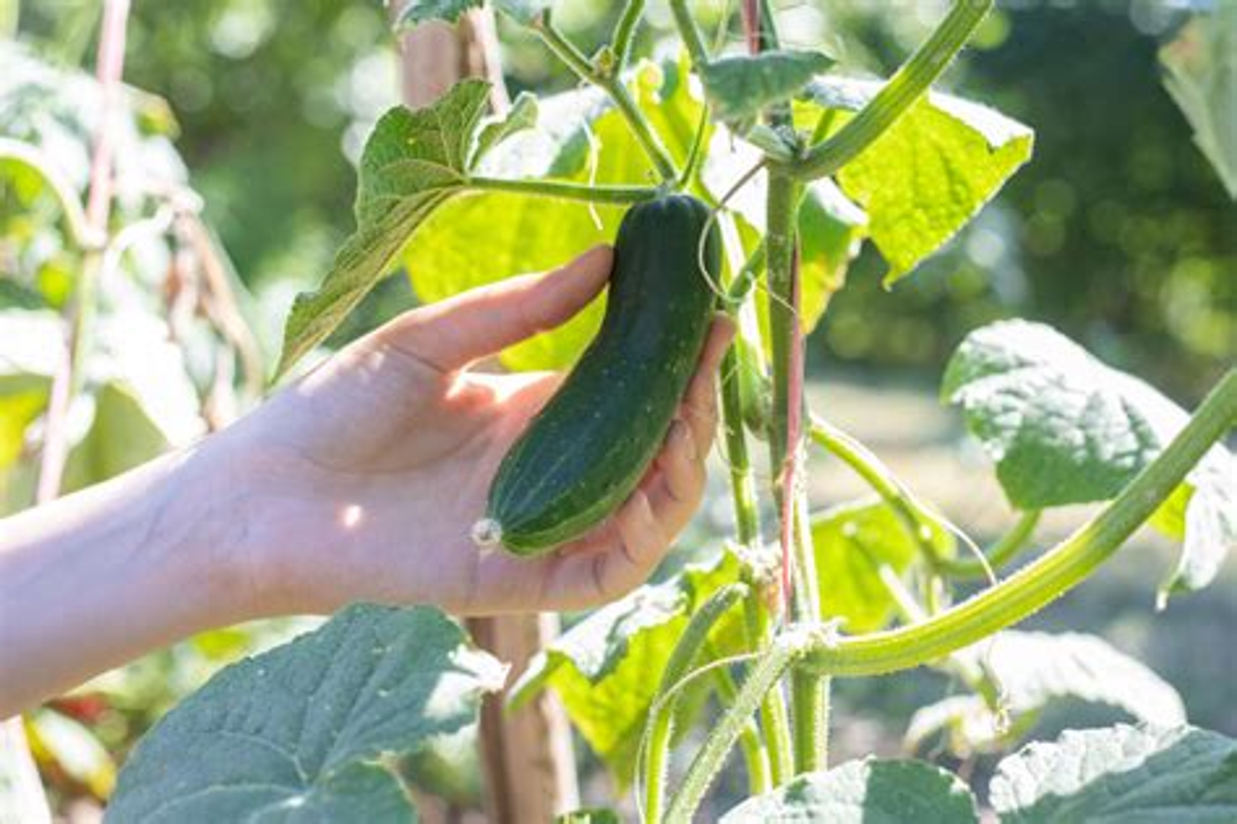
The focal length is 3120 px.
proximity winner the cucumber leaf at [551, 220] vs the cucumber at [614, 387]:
cucumber
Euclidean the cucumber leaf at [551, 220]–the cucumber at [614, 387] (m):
0.192
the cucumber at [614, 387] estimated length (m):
0.106
